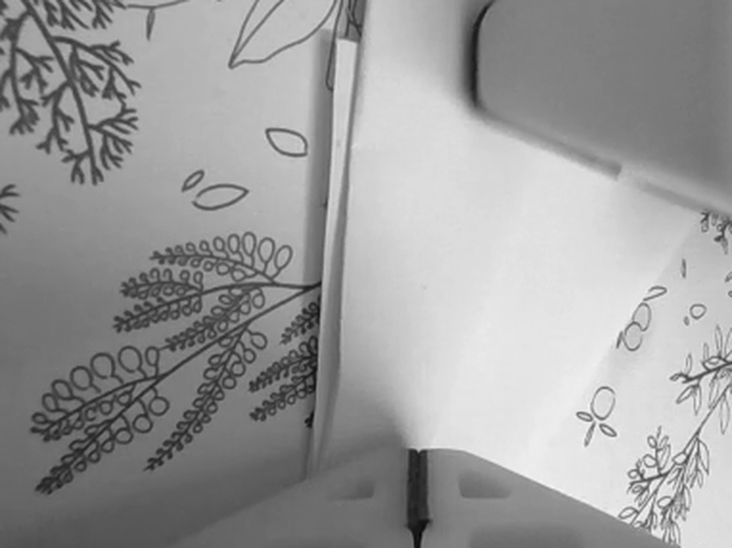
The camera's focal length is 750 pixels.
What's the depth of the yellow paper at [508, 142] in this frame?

around 10.2 cm

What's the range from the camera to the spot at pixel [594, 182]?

around 11.5 cm

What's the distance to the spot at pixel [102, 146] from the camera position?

around 7.4 cm

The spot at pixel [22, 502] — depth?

around 7.3 cm

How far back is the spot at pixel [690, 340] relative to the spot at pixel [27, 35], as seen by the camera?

around 6.8 cm

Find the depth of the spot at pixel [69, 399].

around 7.4 cm

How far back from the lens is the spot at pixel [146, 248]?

around 7.7 cm

